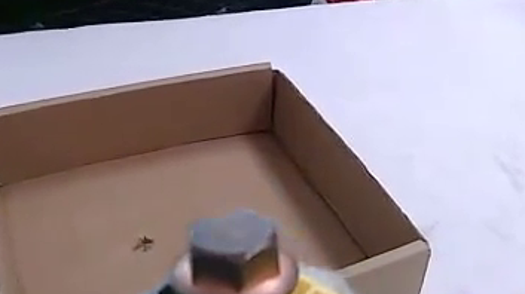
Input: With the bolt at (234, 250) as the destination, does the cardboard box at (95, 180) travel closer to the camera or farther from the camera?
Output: Closer
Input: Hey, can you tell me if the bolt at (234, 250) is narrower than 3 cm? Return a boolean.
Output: True
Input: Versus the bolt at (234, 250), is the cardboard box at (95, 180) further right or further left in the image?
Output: Left
